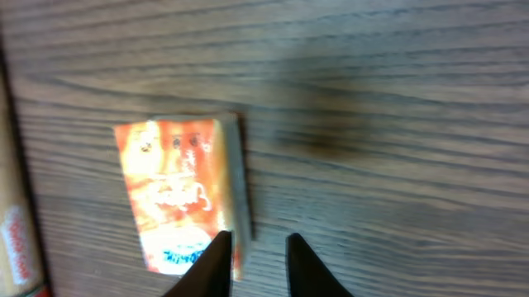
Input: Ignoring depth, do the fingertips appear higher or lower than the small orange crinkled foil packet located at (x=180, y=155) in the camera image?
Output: lower
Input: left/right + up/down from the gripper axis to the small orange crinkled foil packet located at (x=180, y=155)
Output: left 3.4 cm and up 2.2 cm
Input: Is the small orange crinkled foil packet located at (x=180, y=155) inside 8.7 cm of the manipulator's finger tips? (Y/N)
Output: Y
